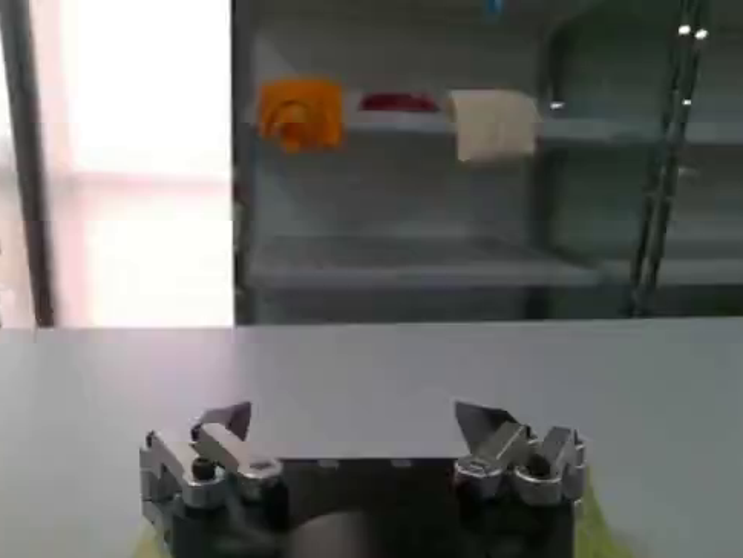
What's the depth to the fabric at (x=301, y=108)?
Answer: 108.3 cm
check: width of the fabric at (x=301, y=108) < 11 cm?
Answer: no
